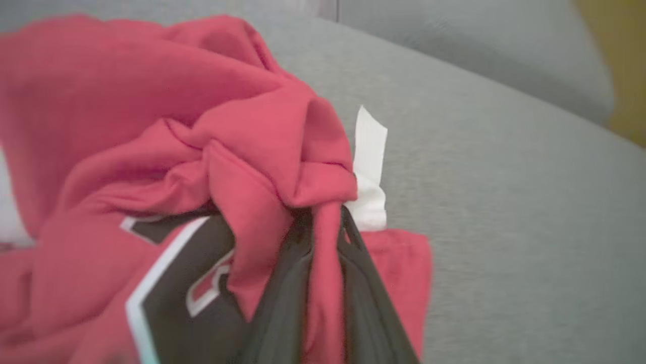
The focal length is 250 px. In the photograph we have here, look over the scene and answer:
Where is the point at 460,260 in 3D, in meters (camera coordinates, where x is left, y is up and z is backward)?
(-0.092, -0.045, -0.163)

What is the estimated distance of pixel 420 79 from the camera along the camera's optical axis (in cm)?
23.2

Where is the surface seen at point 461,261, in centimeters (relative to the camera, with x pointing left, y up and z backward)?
(-9.2, -4.5, -16.3)

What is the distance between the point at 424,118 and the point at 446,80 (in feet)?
0.254

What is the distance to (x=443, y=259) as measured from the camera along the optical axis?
0.159 m

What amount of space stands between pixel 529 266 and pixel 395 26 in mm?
362

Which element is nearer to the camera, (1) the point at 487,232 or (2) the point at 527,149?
(1) the point at 487,232

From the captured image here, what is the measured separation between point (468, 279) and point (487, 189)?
0.083 metres

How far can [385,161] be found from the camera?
172mm

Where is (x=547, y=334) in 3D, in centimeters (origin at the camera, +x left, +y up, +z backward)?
(-16.7, -10.5, -17.4)

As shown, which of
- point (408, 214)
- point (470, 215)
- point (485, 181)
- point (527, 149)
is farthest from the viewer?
point (527, 149)

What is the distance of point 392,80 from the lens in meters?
0.215

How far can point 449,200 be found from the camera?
7.07 inches

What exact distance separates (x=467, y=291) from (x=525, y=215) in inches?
4.13

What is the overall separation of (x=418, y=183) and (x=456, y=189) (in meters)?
0.036

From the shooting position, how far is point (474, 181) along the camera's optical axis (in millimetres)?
199

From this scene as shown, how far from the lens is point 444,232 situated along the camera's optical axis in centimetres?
16.7

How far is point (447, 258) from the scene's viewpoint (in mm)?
160

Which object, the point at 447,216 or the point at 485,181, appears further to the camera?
the point at 485,181

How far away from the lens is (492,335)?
0.154 metres

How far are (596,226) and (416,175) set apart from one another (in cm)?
23.7

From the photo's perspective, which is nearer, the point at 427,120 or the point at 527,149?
the point at 427,120

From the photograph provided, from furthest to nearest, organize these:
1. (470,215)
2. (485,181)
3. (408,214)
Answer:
(485,181) → (470,215) → (408,214)
